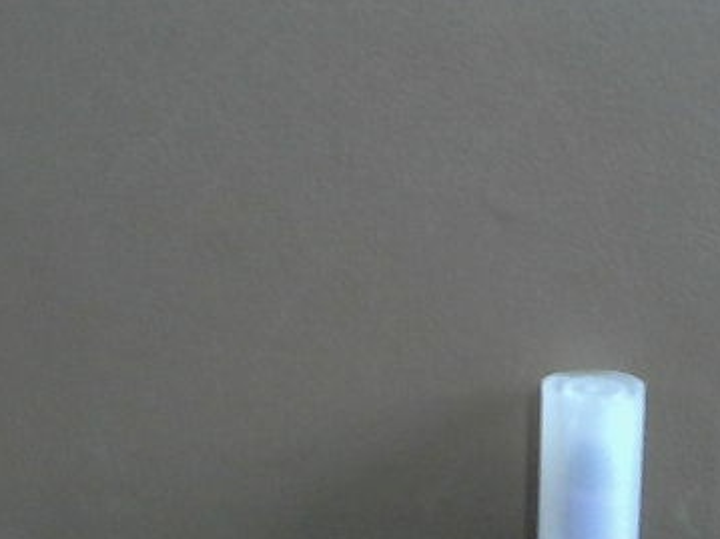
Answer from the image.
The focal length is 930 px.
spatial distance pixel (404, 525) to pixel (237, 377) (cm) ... 3.6
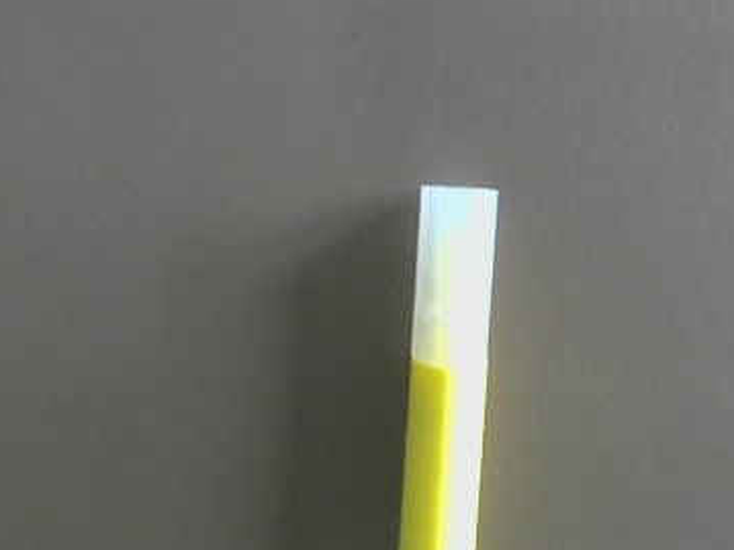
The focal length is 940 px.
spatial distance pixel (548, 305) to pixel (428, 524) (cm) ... 5.1
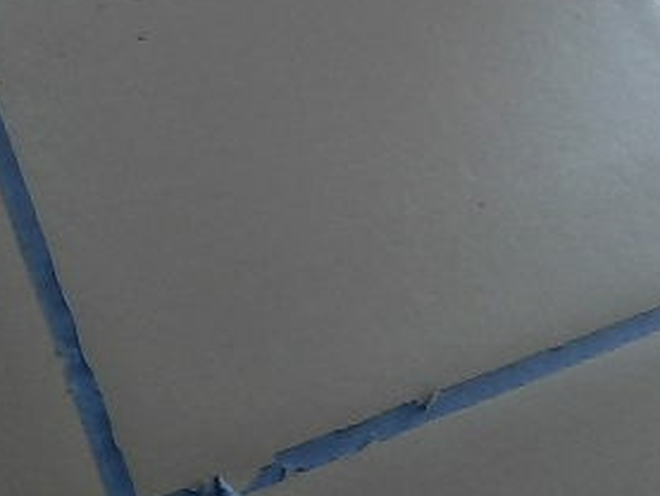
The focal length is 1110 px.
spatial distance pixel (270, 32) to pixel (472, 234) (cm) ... 12.9
